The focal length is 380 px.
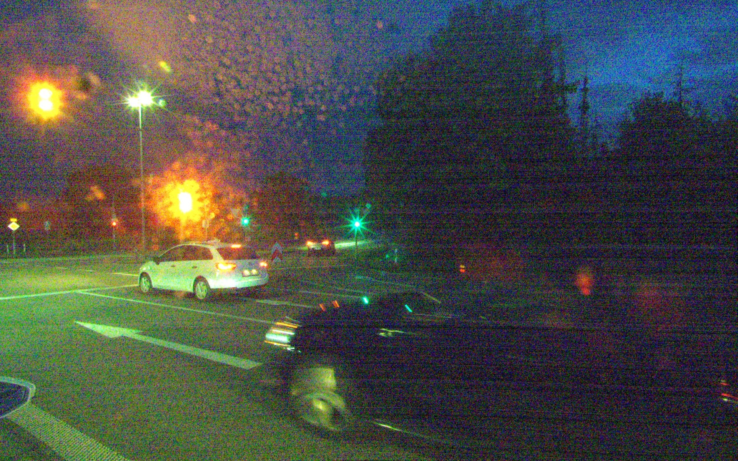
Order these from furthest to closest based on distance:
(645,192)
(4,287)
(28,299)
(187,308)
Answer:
(645,192)
(4,287)
(28,299)
(187,308)

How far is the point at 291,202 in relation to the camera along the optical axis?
68.3 metres

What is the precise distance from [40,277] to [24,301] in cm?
754

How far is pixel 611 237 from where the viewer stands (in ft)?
50.1

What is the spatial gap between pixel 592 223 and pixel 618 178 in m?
2.51

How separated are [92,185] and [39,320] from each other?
168 ft

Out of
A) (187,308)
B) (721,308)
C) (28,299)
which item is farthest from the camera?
(28,299)

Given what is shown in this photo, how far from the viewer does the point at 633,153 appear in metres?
18.8

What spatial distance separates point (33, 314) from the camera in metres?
7.64

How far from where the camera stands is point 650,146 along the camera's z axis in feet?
56.1

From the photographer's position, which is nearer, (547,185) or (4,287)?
(4,287)

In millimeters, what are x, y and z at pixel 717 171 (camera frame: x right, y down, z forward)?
(12509, -2287, 13579)

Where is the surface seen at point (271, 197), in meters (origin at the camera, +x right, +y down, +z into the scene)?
(-15.57, -6.11, 60.26)

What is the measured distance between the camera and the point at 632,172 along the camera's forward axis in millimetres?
15236

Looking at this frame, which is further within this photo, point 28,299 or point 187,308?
point 28,299

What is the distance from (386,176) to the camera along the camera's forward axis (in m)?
24.0

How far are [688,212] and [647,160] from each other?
12.3 feet

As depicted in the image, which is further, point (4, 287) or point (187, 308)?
point (4, 287)

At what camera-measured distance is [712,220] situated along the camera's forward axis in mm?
13268

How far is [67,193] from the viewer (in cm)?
4898

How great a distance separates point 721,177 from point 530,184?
20.6 feet

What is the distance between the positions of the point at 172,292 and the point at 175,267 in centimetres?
145

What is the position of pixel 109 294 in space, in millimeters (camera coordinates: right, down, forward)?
(-7117, 1486, 10340)
